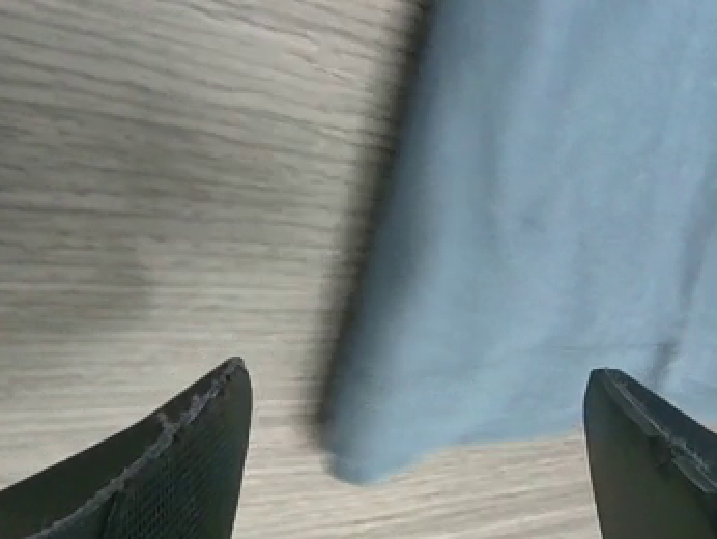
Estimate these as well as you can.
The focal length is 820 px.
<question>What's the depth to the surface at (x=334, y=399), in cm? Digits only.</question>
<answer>20.1</answer>
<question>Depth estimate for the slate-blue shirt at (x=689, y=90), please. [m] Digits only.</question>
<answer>0.227</answer>
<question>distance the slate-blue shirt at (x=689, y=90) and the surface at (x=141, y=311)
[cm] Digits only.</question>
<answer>16.3</answer>
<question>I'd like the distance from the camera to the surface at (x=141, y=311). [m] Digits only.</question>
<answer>0.165</answer>
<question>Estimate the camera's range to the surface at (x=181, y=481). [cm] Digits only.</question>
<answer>10.8</answer>
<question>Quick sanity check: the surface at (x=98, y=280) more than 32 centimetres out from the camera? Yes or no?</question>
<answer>no</answer>
